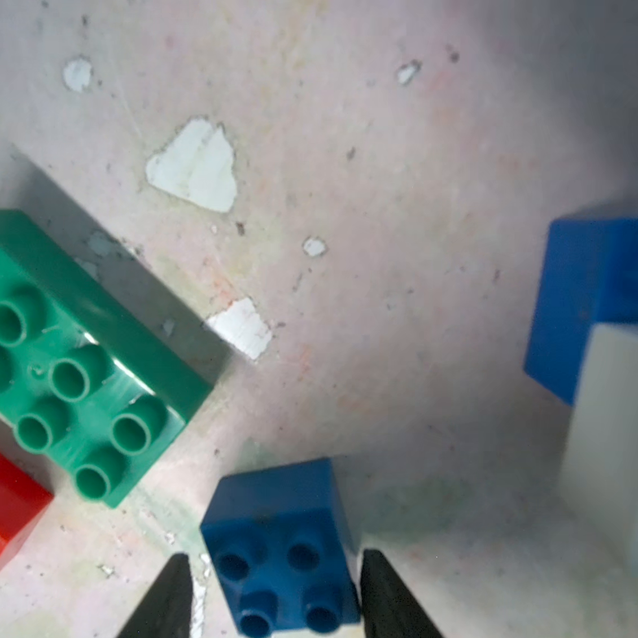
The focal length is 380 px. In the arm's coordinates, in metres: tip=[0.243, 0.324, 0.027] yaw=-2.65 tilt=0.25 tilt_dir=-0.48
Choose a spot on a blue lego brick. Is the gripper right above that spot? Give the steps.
Blue lego brick: at (274, 527)
Where the gripper would land: (267, 565)
Gap right in the picture ~ 0.003 m
Gap up in the picture ~ 0.016 m
Picture right, in the arm's axes = (cos(yaw), sin(yaw)) = (cos(-2.65), sin(-2.65)) = (-0.882, -0.472)
Picture up, in the arm's axes = (-sin(yaw), cos(yaw)) = (0.472, -0.882)
Move = gap right * picture right + gap up * picture up = 0.003 * (-0.882, -0.472) + 0.016 * (0.472, -0.882) = (0.005, -0.016) m
Target = tip + move = (0.243, 0.324) + (0.005, -0.016) = (0.248, 0.308) m
Length of the move = sqrt(0.005**2 + (-0.016)**2) = 0.017 m
Lined up (within 0.02 m)? 0.017 < 0.02, so yes
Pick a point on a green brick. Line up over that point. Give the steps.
Green brick: at (41, 346)
Where the gripper would land: (267, 565)
Gap right in the picture ~ -0.050 m
Gap up in the picture ~ 0.052 m
Picture right, in the arm's axes = (cos(yaw), sin(yaw)) = (cos(-2.65), sin(-2.65)) = (-0.882, -0.472)
Picture up, in the arm's axes = (-sin(yaw), cos(yaw)) = (0.472, -0.882)
Move = gap right * picture right + gap up * picture up = -0.050 * (-0.882, -0.472) + 0.052 * (0.472, -0.882) = (0.069, -0.022) m
Target = tip + move = (0.243, 0.324) + (0.069, -0.022) = (0.312, 0.302) m
Length of the move = sqrt(0.069**2 + (-0.022)**2) = 0.072 m
Lined up to begin with (within 0.02 m)? 0.072 >= 0.02, so no
